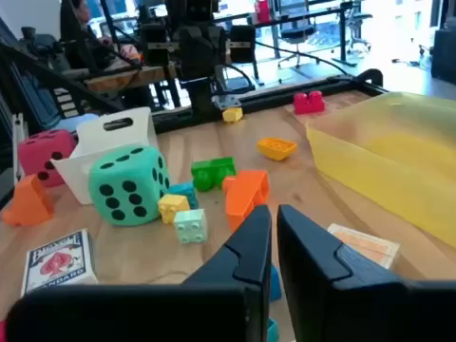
Could you tell me whether the orange block at column 29, row 210 would fit into a gap 3.8 centimeters wide? Yes or no?
No.
Could you tell me whether the pale green block at column 190, row 218 would fit into a gap 6 centimeters wide? Yes or no?
Yes.
What's the 3D distance the pale green block at column 190, row 218 to the yellow tray at column 447, row 160 (cm)? Round it.
The straight-line distance between the pale green block at column 190, row 218 and the yellow tray at column 447, row 160 is 35 centimeters.
